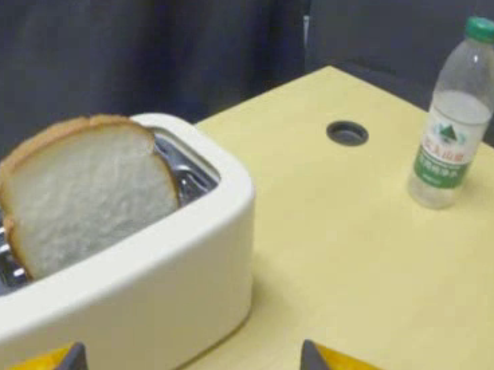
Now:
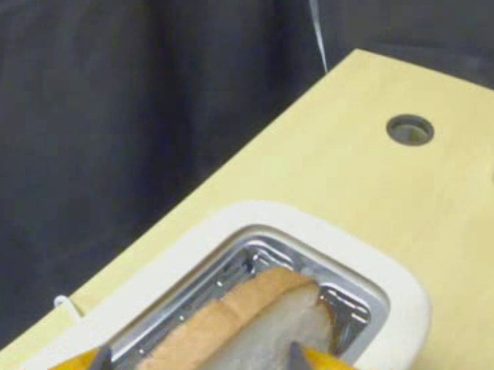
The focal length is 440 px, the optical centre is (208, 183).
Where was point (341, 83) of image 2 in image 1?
[304, 88]
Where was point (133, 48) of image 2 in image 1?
[136, 27]
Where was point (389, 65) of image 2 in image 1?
[351, 81]
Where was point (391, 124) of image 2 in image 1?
[333, 126]
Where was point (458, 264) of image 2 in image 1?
[344, 237]
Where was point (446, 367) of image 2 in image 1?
[311, 320]
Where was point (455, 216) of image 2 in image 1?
[357, 201]
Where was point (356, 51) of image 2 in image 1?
[328, 66]
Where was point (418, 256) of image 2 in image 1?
[311, 223]
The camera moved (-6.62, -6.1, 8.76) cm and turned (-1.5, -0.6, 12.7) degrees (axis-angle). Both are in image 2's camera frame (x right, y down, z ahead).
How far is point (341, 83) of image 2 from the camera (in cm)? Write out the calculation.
Match in image 1: (304, 88)
Lens distortion: too large to triangulate
Depth: about 56.2 cm
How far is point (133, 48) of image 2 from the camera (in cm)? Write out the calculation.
Match in image 1: (136, 27)
Lens distortion: too large to triangulate
Depth: about 52.1 cm
